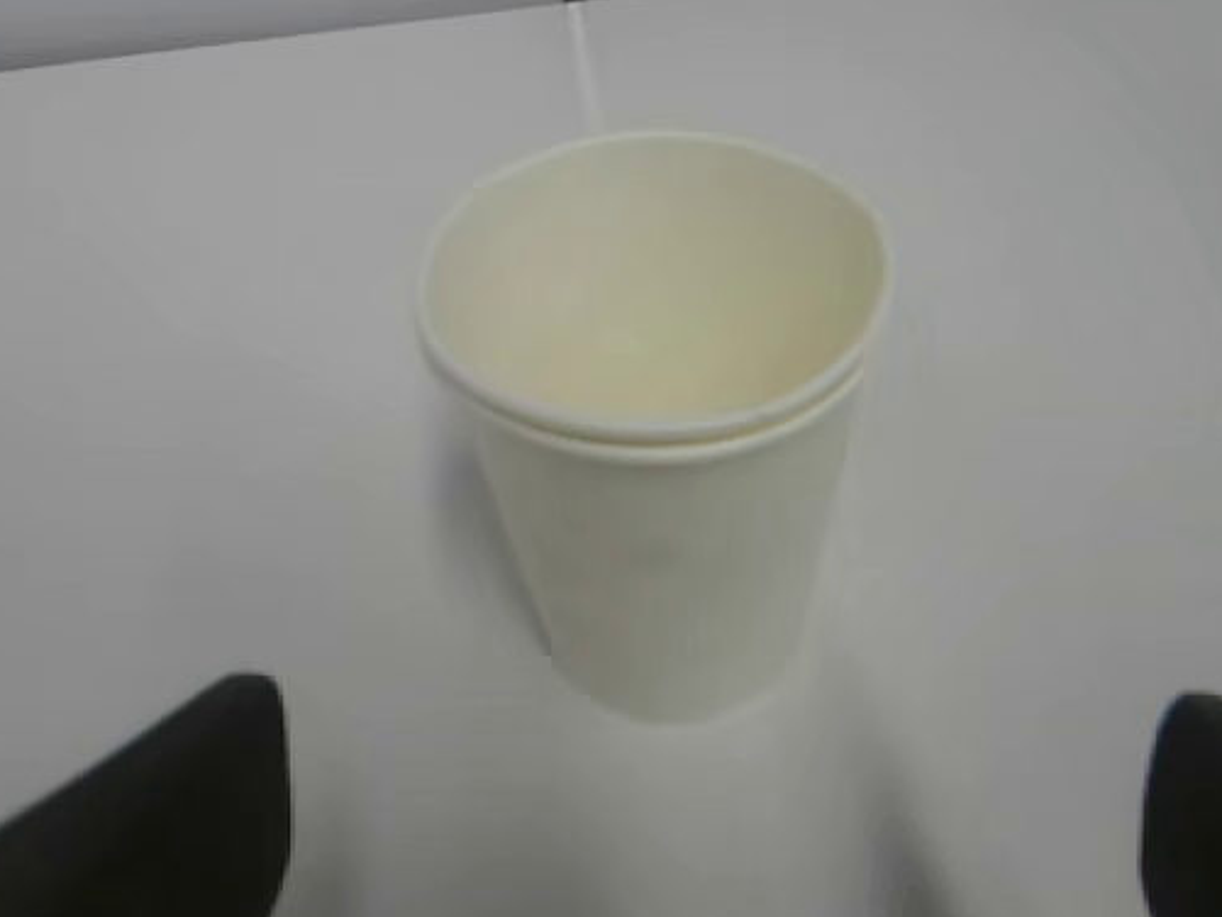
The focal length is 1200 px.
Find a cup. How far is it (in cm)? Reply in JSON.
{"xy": [650, 313], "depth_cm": 20.4}
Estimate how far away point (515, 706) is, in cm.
20.8
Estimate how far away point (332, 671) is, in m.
0.21
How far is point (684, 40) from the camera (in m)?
0.39
